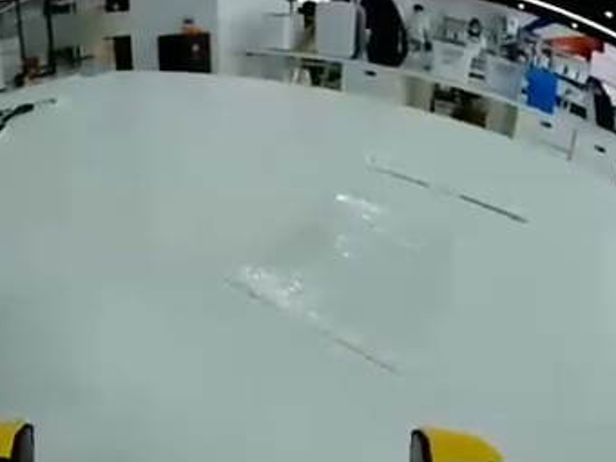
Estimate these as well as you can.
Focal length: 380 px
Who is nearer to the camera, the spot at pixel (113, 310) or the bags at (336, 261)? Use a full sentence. Looking at the spot at pixel (113, 310) and the bags at (336, 261), what sits nearer the lens is the spot at pixel (113, 310).
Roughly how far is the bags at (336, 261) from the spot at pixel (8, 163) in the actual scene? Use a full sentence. Taking depth into account, the bags at (336, 261) and the spot at pixel (8, 163) are 0.588 m apart.
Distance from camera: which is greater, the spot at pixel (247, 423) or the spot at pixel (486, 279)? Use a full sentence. As for the spot at pixel (247, 423) and the spot at pixel (486, 279), the farther away is the spot at pixel (486, 279).
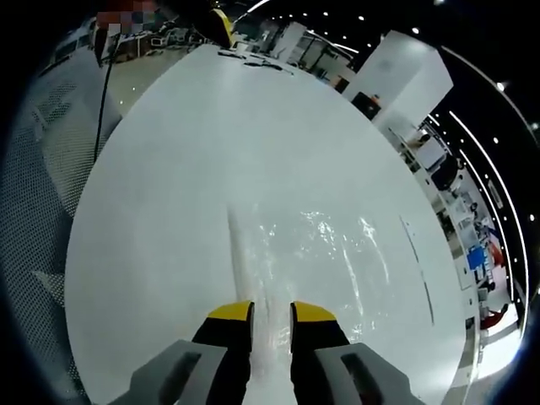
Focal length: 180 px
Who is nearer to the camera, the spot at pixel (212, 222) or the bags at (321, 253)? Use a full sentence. Looking at the spot at pixel (212, 222) and the bags at (321, 253), what sits nearer the lens is the spot at pixel (212, 222).
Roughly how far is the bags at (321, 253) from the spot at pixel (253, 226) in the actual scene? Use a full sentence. Taking depth into account, the bags at (321, 253) and the spot at pixel (253, 226) are 0.084 m apart.
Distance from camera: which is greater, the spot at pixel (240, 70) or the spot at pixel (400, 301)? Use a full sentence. As for the spot at pixel (240, 70) and the spot at pixel (400, 301), the farther away is the spot at pixel (240, 70).
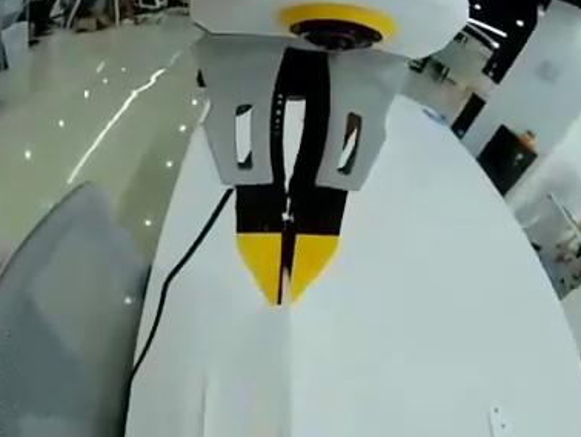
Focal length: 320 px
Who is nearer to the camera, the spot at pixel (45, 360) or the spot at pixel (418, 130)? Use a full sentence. Looking at the spot at pixel (45, 360) and the spot at pixel (418, 130), what sits nearer the lens is the spot at pixel (45, 360).
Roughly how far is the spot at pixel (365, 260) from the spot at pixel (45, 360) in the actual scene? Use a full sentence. Taking depth into account, the spot at pixel (365, 260) and the spot at pixel (45, 360) are 0.514 m apart.
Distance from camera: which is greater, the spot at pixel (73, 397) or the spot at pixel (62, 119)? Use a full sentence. As for the spot at pixel (73, 397) and the spot at pixel (62, 119), the farther away is the spot at pixel (62, 119).
